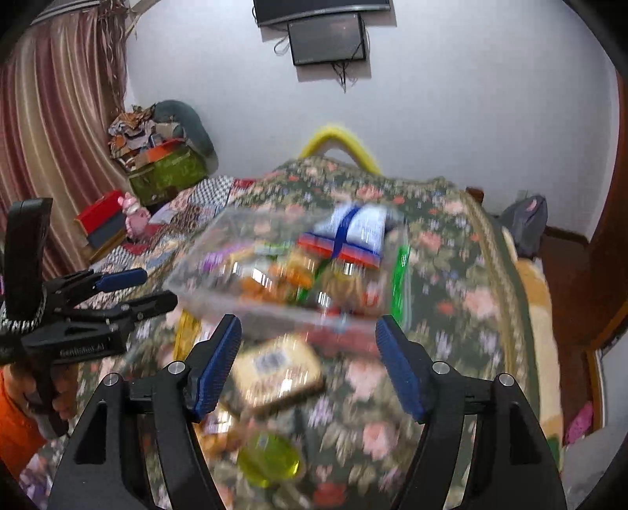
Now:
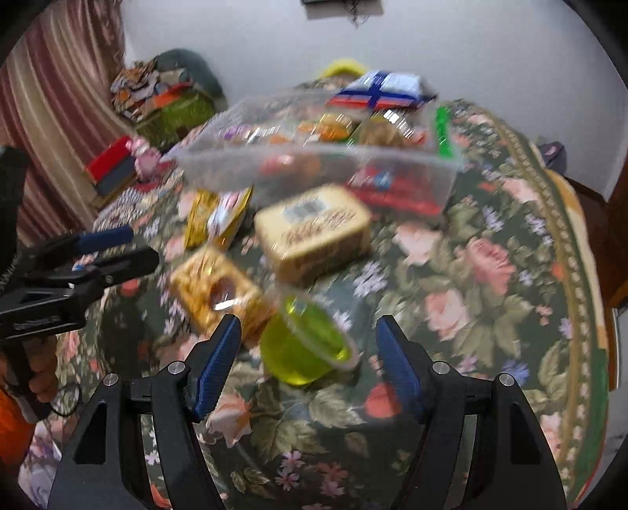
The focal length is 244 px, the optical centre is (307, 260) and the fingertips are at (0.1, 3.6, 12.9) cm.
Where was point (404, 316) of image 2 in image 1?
[344, 442]
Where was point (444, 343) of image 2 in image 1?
[376, 463]
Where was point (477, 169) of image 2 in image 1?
[441, 282]
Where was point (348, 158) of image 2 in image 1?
[306, 323]
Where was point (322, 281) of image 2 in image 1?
[284, 411]
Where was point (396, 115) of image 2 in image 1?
[356, 269]
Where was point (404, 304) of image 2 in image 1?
[346, 432]
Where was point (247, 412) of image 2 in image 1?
[230, 497]
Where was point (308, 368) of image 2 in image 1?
[270, 475]
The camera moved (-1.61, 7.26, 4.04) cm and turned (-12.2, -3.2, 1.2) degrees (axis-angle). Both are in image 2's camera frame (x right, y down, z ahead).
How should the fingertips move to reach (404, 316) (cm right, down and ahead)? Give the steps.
In image 1: (344, 442)
Lens distortion: too large to triangulate
Depth by eye ~ 13.2 cm
Right of the camera ~ 5.7 cm
Down from the camera ~ 3.3 cm
From the fingertips = (right, down, depth) - fingertips = (5.7, 3.3, 13.2) - (0.1, 3.6, 12.9) = (5.6, -0.3, 0.3) cm
Between the fingers? no
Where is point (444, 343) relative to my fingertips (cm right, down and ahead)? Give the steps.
In image 1: (376, 463)
Lens distortion: significant, but it mostly cancels in the depth
Corrected for the turn = (376, 463) rotated by (12.2, 3.2, -1.2) degrees = (384, 388)
Disparity in x = 384 - 444 = -60 px
Pixels from centre = 384 - 307 = 77 px
Depth = (focal length * move right - pixels from centre * move ahead) / disparity = (244 * (-1.61) - 77 * 4.04) / (-60) = (-392.84 - 311.08) / (-60) = -703.92 / (-60) = 11.7 cm
Right of the camera ~ 7.8 cm
Down from the camera ~ 4.8 cm
From the fingertips = (right, down, depth) - fingertips = (7.8, 4.8, 11.7) - (0.1, 3.6, 12.9) = (7.7, 1.2, -1.2) cm
Between the fingers? no
